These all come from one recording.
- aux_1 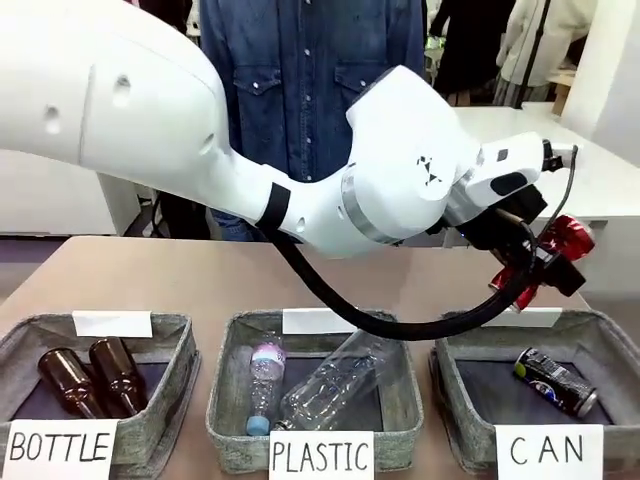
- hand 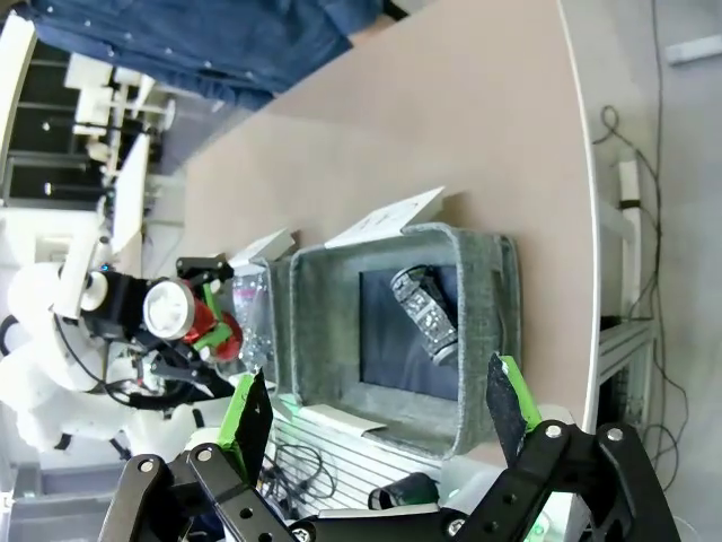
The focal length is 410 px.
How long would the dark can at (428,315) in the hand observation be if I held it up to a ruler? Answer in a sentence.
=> The longest side of the dark can at (428,315) in the hand observation is approximately 11.6 cm.
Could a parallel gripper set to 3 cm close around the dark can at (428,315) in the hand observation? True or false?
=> false
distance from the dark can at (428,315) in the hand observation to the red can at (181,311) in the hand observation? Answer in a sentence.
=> The real-world distance between the dark can at (428,315) in the hand observation and the red can at (181,311) in the hand observation is approximately 25.7 cm.
